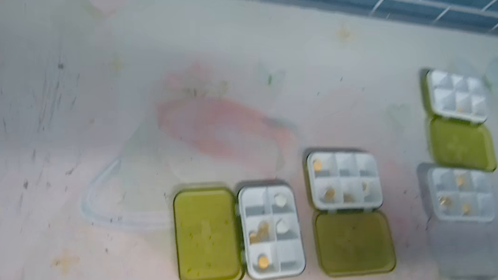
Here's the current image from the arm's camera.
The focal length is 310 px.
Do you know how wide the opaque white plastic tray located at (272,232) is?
The opaque white plastic tray located at (272,232) measures 2.5 inches across.
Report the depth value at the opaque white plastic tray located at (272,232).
The distance between the lens and the opaque white plastic tray located at (272,232) is 13.4 inches.
